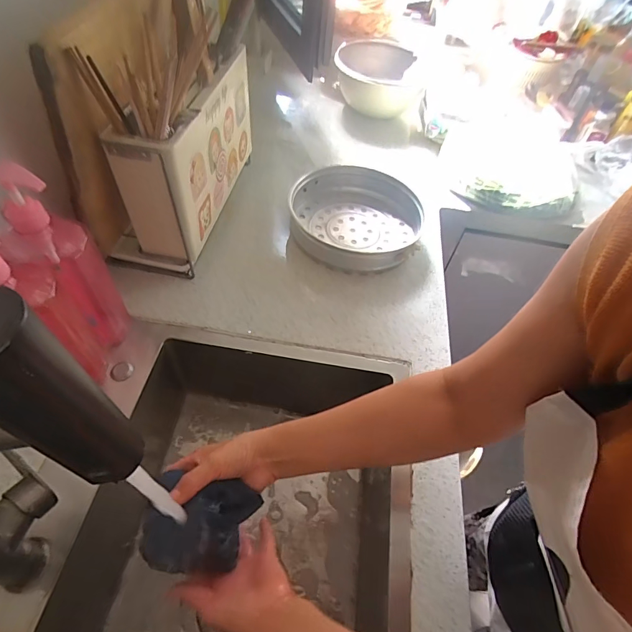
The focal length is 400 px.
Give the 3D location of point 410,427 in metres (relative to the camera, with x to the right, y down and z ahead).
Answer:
(0.094, 0.111, 0.398)

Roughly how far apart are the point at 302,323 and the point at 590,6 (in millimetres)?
1164

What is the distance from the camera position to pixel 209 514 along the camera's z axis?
0.393 metres

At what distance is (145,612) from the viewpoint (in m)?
0.556

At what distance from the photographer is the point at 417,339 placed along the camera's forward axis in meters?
0.642

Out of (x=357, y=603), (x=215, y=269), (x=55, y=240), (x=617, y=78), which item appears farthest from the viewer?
(x=617, y=78)

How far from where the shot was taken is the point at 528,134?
101.0 cm

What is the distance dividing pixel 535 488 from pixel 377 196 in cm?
66.1

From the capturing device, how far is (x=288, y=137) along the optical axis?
0.967 meters

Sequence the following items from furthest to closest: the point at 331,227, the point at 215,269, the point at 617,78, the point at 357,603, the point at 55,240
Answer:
the point at 617,78 → the point at 331,227 → the point at 215,269 → the point at 357,603 → the point at 55,240

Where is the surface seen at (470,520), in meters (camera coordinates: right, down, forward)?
(0.365, 0.482, 0.936)

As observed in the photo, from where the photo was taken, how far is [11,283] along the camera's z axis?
402 millimetres

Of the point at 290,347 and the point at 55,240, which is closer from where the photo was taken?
the point at 55,240

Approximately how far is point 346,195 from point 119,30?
19.27 inches

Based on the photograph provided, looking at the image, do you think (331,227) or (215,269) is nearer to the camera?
(215,269)

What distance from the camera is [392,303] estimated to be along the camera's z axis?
685 mm

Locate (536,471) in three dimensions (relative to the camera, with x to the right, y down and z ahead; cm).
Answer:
(17.3, 12.2, 31.2)

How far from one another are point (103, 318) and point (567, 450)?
1.817 ft

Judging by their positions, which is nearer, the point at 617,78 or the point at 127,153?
the point at 127,153

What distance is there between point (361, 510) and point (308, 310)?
0.346 metres

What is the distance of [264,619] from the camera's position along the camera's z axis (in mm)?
376

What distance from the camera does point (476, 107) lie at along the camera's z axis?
0.966 m

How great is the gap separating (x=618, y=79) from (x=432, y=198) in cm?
52.5
